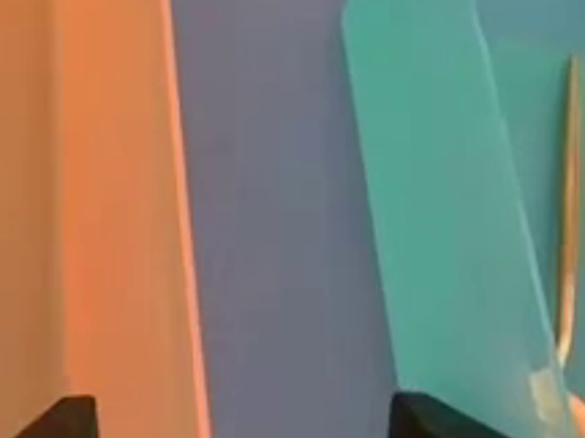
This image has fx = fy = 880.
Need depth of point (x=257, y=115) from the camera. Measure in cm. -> approximately 30.4 cm
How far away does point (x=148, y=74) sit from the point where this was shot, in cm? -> approximately 20.5 cm
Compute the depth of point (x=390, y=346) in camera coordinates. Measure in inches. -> approximately 11.3 in
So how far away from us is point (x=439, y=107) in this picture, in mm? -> approximately 283 mm
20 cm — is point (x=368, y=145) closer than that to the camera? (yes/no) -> no
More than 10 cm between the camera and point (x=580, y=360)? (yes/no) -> yes
